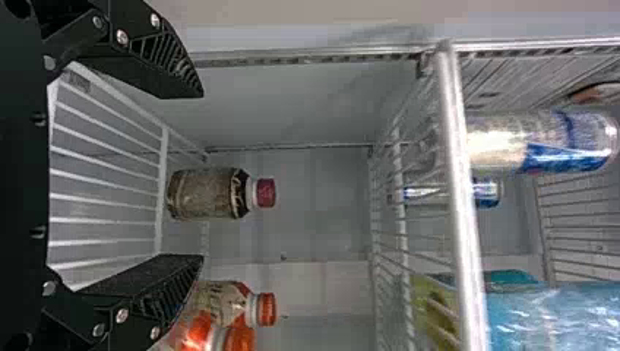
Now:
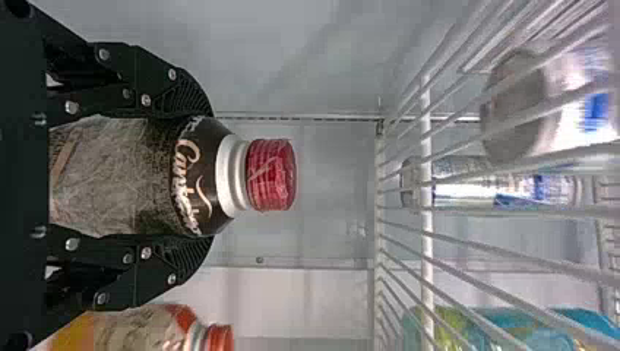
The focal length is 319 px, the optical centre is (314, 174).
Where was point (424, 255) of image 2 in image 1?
[400, 233]
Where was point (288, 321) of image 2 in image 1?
[309, 302]
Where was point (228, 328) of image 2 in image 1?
[272, 295]
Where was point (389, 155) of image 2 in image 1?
[379, 170]
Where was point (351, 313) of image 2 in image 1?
[357, 294]
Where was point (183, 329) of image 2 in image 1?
[243, 295]
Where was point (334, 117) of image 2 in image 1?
[336, 145]
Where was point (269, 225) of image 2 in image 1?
[291, 230]
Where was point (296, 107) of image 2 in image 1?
[308, 140]
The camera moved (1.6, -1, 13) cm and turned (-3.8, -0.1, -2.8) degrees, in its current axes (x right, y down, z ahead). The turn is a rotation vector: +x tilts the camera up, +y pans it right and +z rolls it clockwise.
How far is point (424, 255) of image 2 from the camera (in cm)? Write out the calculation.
Match in image 1: (400, 233)
Lens distortion: small
Corrected for the turn = (400, 233) rotated by (3.8, 0.1, 2.8) degrees = (397, 215)
Disparity in y = 215 - 255 = -40 px
Pixels from centre = 215 - 174 = 41 px
Depth = (focal length * move down - pixels from centre * move ahead) / disparity = (319 * (-1) - 41 * 13) / (-40) = (-319 - 533) / (-40) = -852 / (-40) = 21.3 cm
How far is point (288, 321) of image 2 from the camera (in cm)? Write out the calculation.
Match in image 1: (309, 302)
Lens distortion: small
Corrected for the turn = (309, 302) rotated by (3.8, 0.1, 2.8) degrees = (304, 278)
Disparity in y = 278 - 321 = -43 px
Pixels from centre = 278 - 174 = 104 px
Depth = (focal length * move down - pixels from centre * move ahead) / disparity = (319 * (-1) - 104 * 13) / (-43) = (-319 - 1352) / (-43) = -1671 / (-43) = 38.9 cm
